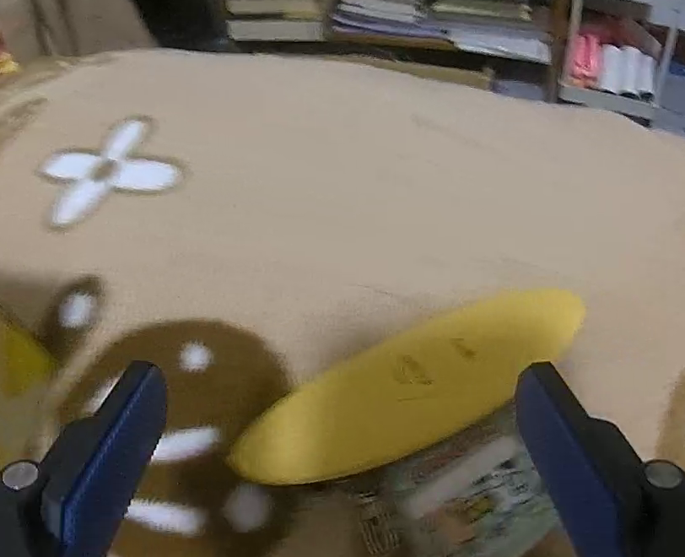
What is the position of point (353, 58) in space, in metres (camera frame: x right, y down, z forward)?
(0.022, -0.439, 0.979)

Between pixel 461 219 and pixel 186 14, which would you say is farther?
pixel 186 14

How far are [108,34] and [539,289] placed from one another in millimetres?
1036

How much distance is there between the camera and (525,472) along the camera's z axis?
0.514 feet

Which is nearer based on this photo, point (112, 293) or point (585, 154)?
point (112, 293)

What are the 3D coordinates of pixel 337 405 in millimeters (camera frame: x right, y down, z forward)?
(-2, 47, 188)

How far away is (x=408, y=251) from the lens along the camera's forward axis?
0.785 feet

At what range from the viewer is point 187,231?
0.839 feet

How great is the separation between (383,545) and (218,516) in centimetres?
6.2

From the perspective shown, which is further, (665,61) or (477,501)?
(665,61)

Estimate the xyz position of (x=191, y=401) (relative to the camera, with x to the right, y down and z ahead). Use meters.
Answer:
(-0.062, 0.051, 0.205)

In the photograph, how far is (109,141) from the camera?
0.31 metres

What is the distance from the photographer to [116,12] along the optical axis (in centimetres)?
88.4

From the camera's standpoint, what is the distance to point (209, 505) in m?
0.18

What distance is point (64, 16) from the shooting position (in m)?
0.87

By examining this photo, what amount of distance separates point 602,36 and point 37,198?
0.97m

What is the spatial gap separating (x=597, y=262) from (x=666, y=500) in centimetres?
17.9

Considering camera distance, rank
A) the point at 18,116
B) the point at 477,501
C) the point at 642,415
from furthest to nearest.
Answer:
the point at 18,116, the point at 642,415, the point at 477,501

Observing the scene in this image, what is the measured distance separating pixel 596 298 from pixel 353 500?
135 mm

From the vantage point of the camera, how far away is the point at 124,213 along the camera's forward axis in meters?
0.27

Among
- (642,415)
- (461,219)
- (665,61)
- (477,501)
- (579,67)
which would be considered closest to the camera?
(477,501)

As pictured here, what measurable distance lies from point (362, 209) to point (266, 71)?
0.15 meters

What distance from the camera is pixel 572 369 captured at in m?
0.20
